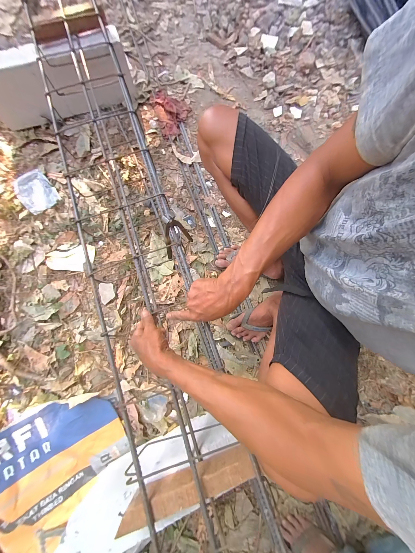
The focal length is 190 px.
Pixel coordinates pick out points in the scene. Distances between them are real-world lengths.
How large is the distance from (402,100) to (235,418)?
0.390 meters

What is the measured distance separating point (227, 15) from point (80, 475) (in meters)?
2.001

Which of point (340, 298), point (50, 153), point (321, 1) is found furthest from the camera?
point (321, 1)

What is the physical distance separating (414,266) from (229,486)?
1.644 feet

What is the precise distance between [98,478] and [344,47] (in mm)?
1966

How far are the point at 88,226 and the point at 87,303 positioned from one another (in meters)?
0.301

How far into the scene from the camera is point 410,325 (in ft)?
0.583

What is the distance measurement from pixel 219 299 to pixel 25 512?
0.786m

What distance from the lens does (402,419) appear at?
59.9 cm

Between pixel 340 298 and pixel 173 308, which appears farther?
pixel 173 308

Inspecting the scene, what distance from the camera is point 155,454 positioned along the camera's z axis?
502mm

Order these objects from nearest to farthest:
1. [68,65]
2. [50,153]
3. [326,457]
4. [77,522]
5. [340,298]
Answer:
[326,457] < [340,298] < [77,522] < [68,65] < [50,153]

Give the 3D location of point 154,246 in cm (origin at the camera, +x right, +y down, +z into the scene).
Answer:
(-20.4, -11.5, 73.7)

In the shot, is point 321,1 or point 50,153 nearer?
point 50,153

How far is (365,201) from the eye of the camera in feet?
0.733

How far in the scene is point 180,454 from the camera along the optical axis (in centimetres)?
47.6

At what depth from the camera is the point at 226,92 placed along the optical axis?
910 millimetres

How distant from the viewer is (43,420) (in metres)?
0.585

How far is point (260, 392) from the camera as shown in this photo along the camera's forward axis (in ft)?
0.931

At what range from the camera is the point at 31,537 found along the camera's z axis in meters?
0.505

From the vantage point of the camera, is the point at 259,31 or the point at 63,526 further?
the point at 259,31

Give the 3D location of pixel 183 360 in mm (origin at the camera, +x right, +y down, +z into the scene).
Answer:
(-44, 151, 342)

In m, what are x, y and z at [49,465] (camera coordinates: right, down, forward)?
(-0.457, 0.547, 0.554)
